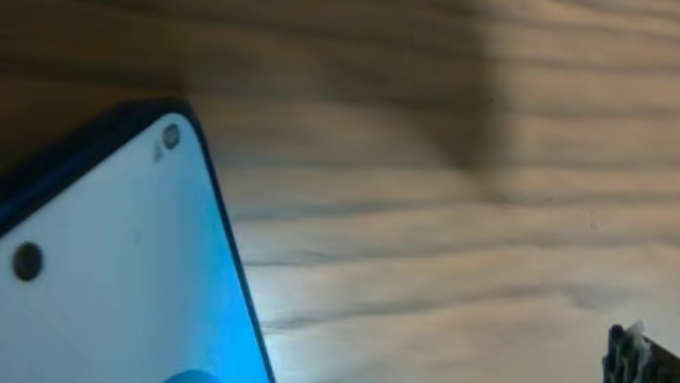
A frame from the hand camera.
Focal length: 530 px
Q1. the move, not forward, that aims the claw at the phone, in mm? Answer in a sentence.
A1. I'd say 40 millimeters to the left and 40 millimeters up.

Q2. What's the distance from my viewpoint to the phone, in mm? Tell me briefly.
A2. Around 54 millimeters.

